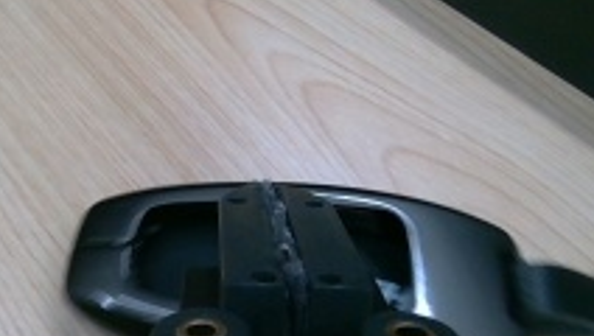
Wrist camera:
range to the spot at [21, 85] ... 16.1 cm
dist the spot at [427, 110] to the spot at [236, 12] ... 6.4 cm
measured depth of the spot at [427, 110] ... 16.6 cm
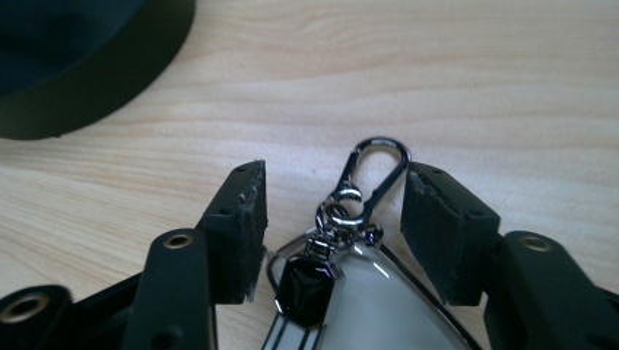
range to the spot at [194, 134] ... 14.7 cm
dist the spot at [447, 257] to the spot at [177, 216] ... 10.4 cm
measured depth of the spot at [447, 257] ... 7.4 cm
